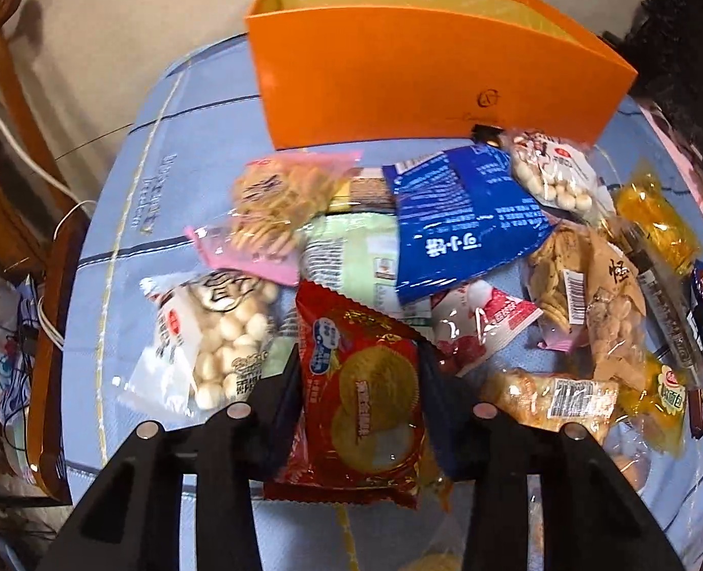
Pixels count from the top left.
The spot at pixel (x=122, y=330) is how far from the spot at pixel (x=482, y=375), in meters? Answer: approximately 0.231 meters
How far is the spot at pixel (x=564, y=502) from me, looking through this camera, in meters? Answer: approximately 0.044 meters
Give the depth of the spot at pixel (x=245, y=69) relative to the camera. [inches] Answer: approximately 11.1 inches
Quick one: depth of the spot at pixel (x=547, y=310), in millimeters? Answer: approximately 150 millimeters
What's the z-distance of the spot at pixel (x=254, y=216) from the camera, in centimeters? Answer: approximately 15.9 centimeters
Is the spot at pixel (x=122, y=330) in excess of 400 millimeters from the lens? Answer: no
